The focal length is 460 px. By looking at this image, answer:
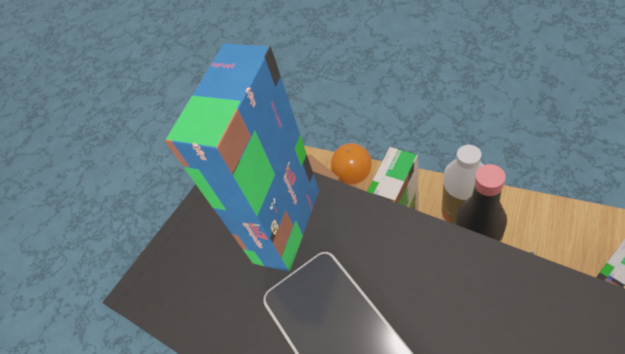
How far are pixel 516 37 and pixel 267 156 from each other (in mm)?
1806

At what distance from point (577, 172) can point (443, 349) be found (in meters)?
1.328

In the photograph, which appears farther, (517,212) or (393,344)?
(517,212)

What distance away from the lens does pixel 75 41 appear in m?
2.445

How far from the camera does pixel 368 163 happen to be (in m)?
0.765

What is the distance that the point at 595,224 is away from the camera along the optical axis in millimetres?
679

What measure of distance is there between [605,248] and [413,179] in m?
0.299

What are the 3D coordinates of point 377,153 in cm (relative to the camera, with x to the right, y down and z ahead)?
(23.4, -8.6, 164.2)

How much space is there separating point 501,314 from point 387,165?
0.278m

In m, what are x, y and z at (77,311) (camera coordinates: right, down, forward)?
(-0.777, 0.444, 1.514)

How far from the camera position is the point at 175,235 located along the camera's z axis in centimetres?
46.2

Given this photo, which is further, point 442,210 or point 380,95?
point 380,95

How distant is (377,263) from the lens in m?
0.404

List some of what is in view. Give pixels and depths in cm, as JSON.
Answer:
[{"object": "box", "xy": [248, 153], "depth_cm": 30.6}]

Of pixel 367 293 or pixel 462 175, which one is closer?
pixel 367 293

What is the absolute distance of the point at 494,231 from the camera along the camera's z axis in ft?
1.795

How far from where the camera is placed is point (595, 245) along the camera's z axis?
0.662 meters

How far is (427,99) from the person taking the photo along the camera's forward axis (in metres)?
1.739
